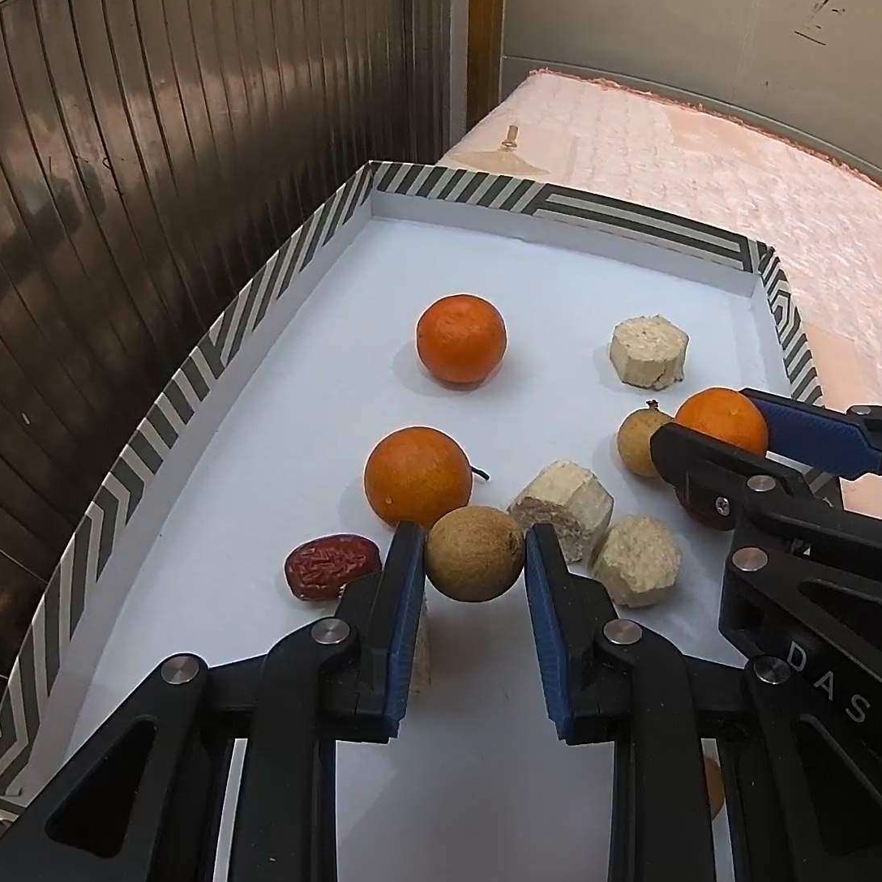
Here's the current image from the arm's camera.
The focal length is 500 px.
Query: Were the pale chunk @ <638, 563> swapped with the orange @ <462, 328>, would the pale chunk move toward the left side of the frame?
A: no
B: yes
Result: B
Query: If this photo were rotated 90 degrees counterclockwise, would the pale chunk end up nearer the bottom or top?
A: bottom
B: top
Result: B
